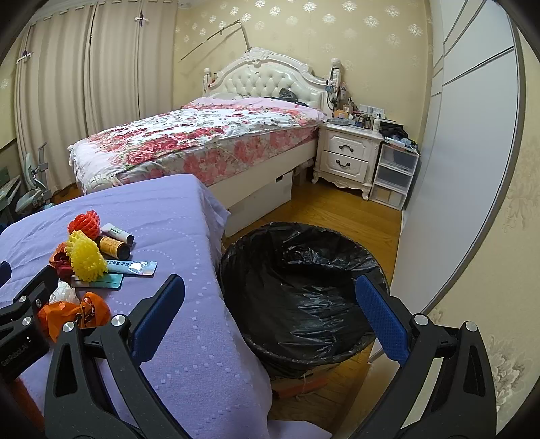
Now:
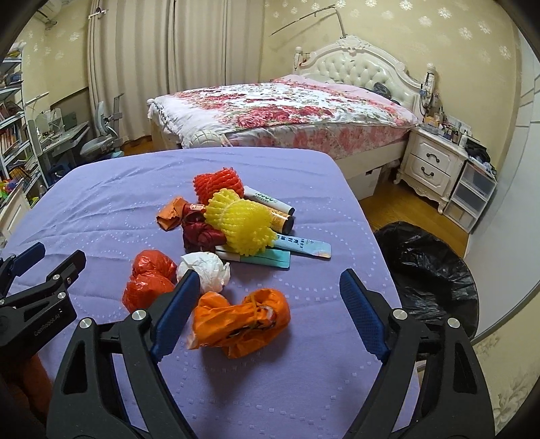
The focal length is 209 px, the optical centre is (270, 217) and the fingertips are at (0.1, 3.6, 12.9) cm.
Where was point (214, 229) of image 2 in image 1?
[70, 264]
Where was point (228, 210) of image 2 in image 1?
[73, 248]
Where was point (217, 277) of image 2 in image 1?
[64, 298]
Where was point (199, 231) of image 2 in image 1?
[59, 267]
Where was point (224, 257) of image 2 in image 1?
[79, 285]
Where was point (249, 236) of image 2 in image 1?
[81, 266]
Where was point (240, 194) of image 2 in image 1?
[92, 231]
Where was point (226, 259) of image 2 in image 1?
[81, 286]
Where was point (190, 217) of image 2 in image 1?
[57, 257]
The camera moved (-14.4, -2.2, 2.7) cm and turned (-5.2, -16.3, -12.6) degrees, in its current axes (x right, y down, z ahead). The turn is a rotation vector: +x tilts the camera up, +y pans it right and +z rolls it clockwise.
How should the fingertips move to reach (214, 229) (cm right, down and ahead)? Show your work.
In image 1: (70, 264)
Lens distortion: too large to triangulate
Depth by eye ≈ 20.7 cm
Right of the camera ≈ -5.7 cm
Down from the camera ≈ 1.1 cm
Offset = (right, down, depth) - fingertips = (-5.7, 1.1, 20.7) - (0.1, 3.6, 12.9) = (-5.8, -2.5, 7.8) cm
Between the fingers? no
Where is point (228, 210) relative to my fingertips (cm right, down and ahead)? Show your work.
In image 1: (73, 248)
Lens distortion: too large to triangulate
Depth by eye ≈ 20.1 cm
Right of the camera ≈ -4.2 cm
Down from the camera ≈ -0.7 cm
Offset = (right, down, depth) - fingertips = (-4.2, -0.7, 20.1) - (0.1, 3.6, 12.9) = (-4.3, -4.3, 7.2) cm
Between the fingers? no
